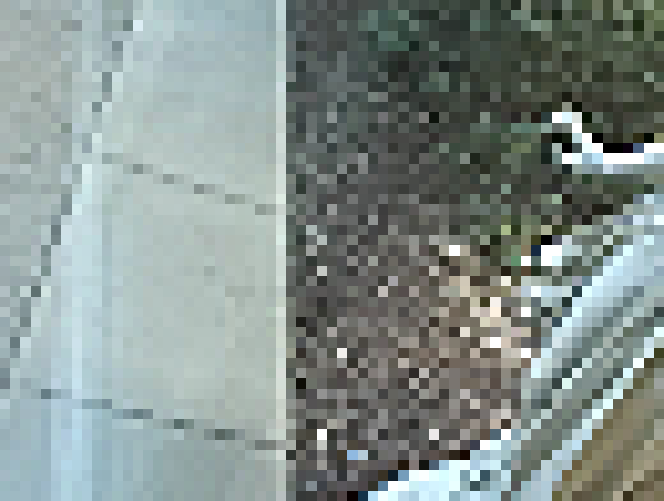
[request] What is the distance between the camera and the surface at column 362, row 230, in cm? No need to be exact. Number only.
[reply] 228
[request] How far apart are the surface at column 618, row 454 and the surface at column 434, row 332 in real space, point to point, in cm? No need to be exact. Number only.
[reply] 98
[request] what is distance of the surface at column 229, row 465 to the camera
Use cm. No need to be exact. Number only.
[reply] 168
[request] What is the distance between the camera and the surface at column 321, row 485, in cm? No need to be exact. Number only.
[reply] 169
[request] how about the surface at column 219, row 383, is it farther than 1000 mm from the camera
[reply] Yes.
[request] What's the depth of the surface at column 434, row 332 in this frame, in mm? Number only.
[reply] 2073
